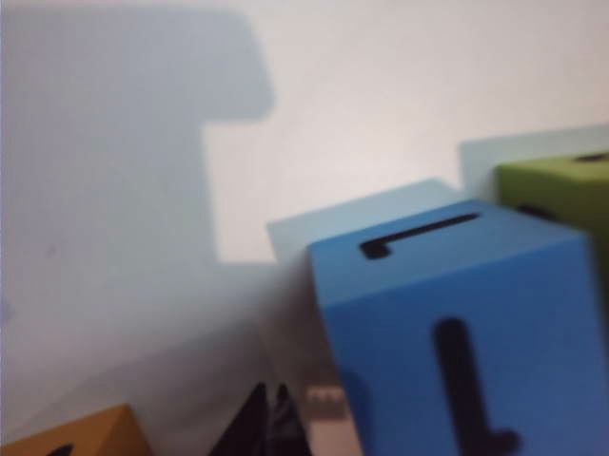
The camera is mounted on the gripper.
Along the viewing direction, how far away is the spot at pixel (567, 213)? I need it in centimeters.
9.8 cm
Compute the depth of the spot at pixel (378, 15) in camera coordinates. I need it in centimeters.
12.2 cm
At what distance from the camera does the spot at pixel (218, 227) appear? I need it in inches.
5.1 in
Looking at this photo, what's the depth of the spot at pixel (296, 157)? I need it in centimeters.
12.6 cm
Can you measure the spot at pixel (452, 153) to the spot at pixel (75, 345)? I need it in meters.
0.127 m
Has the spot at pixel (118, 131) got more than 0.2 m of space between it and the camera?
No
